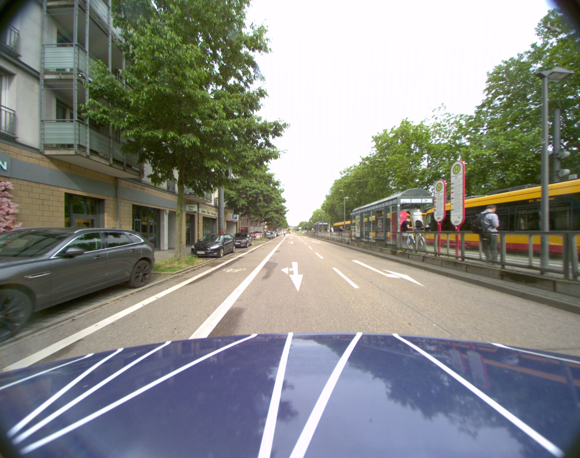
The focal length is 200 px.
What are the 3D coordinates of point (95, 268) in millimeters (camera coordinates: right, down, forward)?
(-4199, 799, 4380)

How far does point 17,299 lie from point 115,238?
2.24 m

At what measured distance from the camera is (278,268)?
9.43m

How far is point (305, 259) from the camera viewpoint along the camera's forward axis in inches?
465

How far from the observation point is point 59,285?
364 cm

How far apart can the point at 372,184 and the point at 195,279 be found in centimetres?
4050

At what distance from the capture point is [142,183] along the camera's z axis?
12.5 meters

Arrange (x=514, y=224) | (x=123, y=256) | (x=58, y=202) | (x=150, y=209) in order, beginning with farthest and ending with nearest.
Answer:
(x=150, y=209)
(x=514, y=224)
(x=58, y=202)
(x=123, y=256)

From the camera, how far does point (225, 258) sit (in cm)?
1277

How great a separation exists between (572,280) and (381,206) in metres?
8.64

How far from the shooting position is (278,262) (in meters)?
11.0

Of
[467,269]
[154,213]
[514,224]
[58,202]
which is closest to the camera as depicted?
[467,269]

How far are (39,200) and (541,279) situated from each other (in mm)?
14766

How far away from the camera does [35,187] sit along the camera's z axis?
282 inches

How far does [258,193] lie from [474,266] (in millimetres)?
19327

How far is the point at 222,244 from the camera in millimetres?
12890

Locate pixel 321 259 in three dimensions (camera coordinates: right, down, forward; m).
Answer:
(1.76, 1.64, 11.80)

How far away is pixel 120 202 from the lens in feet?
35.3

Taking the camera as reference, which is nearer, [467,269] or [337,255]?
[467,269]

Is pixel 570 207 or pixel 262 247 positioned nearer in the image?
pixel 570 207

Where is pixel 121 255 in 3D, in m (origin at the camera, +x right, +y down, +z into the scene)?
(-4.26, 0.61, 5.11)

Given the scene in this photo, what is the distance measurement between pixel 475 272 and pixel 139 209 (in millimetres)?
18534

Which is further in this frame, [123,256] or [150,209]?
[150,209]
